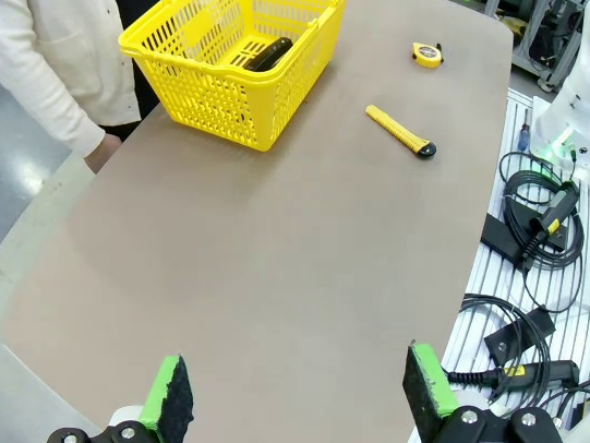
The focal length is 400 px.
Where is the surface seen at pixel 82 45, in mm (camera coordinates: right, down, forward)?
(-373, -317, 581)

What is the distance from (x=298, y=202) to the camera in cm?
57.6

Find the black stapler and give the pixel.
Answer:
(264, 55)

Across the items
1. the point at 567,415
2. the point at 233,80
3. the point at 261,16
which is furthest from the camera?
the point at 261,16

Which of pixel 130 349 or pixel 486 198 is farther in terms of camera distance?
pixel 486 198

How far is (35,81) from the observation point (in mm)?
527

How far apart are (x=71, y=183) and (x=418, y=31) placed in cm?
160.3

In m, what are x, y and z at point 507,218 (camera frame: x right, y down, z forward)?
(0.432, -0.009, 0.722)

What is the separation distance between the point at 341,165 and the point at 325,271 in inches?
7.07

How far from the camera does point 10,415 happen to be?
1.11 m

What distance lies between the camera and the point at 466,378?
57.2 cm

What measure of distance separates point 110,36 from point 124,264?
418mm

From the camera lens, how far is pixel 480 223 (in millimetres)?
566

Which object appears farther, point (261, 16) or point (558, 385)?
point (261, 16)

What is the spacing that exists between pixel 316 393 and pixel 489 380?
12.80 inches

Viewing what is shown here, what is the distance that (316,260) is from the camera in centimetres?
53.2

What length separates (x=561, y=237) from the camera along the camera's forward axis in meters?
0.70

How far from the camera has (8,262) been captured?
1.45 m
